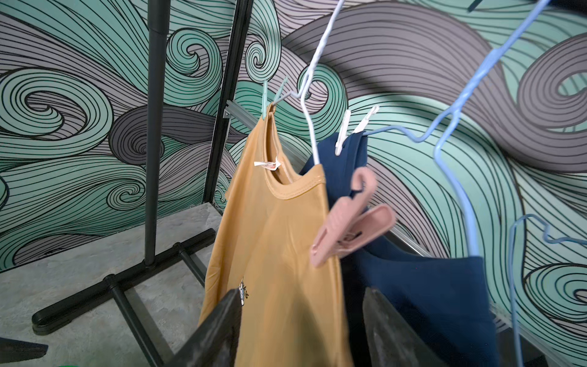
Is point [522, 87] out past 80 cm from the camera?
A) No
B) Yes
A
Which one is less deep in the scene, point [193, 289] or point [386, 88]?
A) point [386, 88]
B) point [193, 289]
A
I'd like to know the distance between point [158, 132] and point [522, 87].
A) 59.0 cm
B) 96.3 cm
A
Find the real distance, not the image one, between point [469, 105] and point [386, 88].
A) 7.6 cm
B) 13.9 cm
B
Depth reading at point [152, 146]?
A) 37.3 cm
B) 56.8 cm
A
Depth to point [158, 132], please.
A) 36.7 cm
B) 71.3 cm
A
